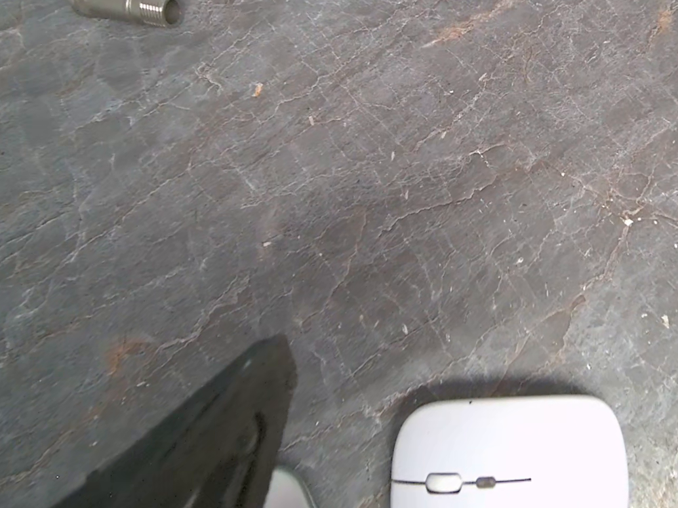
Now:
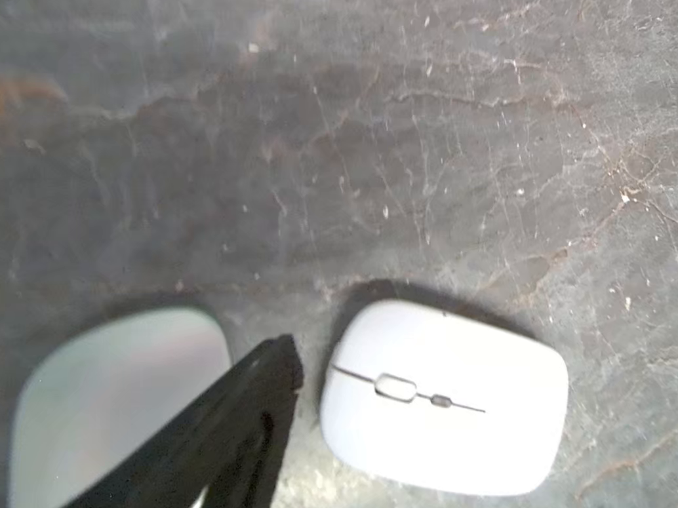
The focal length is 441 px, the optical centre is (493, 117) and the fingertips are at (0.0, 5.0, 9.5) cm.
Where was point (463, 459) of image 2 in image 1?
out of view
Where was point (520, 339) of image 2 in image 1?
[553, 400]
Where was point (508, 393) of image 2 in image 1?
[553, 454]
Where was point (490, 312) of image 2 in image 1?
[525, 382]
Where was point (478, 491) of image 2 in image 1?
out of view
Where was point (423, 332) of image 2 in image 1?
[457, 424]
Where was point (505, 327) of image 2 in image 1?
[537, 393]
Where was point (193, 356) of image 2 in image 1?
[280, 507]
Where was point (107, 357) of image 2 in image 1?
out of view
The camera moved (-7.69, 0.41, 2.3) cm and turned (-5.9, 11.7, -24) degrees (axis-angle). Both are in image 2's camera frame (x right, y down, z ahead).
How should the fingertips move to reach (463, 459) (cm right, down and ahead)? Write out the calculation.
In image 1: out of view, so can't triangulate
Depth by eye: about 17.1 cm
Right of the camera: about -1.2 cm
Down from the camera: about 12.5 cm
From the fingertips = (right, down, depth) - fingertips = (-1.2, 12.5, 17.1) - (0.0, 5.0, 9.5) = (-1.2, 7.5, 7.6) cm
Between the fingers? no
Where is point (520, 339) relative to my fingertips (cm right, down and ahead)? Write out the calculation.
In image 1: (553, 400)
Lens distortion: small
Without the rotation = (553, 400) rotated by (5.9, -11.7, 24) degrees = (358, 327)
Parallax in x = 358 - 520 = -162 px
Pixels from centre = 358 - 493 = -135 px
Depth = (focal length * move right - pixels from centre * move ahead) / parallax = (441 * (-7.69) - (-135) * 2.3) / (-162) = (-3391.29 - (-310.5)) / (-162) = -3080.79 / (-162) = 19.0 cm
Right of the camera: about 1.2 cm
Down from the camera: about 9.0 cm
From the fingertips = (right, down, depth) - fingertips = (1.2, 9.0, 19.0) - (0.0, 5.0, 9.5) = (1.2, 4.0, 9.5) cm
Between the fingers? no
